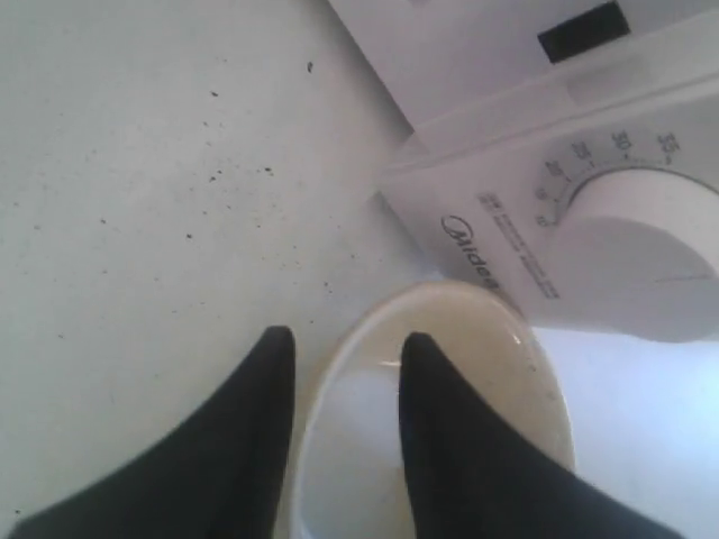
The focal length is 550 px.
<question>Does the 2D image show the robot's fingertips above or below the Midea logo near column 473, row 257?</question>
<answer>below</answer>
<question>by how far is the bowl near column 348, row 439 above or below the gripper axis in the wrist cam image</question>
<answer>down by 64 mm</answer>
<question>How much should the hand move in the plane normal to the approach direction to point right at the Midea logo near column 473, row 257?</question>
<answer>right by 42 mm / up by 1 mm</answer>
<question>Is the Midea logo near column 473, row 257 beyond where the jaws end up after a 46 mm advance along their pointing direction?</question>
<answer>yep</answer>
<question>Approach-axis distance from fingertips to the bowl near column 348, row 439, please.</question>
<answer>62 mm</answer>
